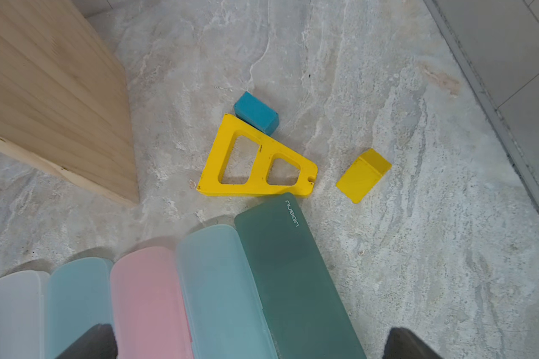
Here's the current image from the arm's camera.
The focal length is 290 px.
please estimate depth for the dark green case at 298,303
I need it in centimeters. Answer in a sentence.
Answer: Relative to the camera, the dark green case at 298,303 sits at a depth of 27 centimeters.
the yellow block at 364,174, width
I need it in centimeters. Answer in a sentence.
Answer: The span of the yellow block at 364,174 from edge to edge is 3 centimeters.
what depth is the light teal case at 228,303 at
I need it in centimeters. Answer in a sentence.
Answer: Measured from the camera, the light teal case at 228,303 is 29 centimeters away.
If you measured straight from the light teal case at 228,303 to the teal block at 255,111 with a ruler, what would you get? I need it in centimeters. Answer in a sentence.
Answer: The light teal case at 228,303 and the teal block at 255,111 are 20 centimeters apart.
Checking: how far is the yellow block at 364,174 from the dark green case at 298,303? I need it in centimeters. Answer in a sentence.
Answer: Between the yellow block at 364,174 and the dark green case at 298,303, the distance is 14 centimeters.
Along the viewing direction, how far away is the teal block at 255,111? I need it in centimeters. Answer in a sentence.
Answer: By my estimate, the teal block at 255,111 is 33 centimeters from the camera.
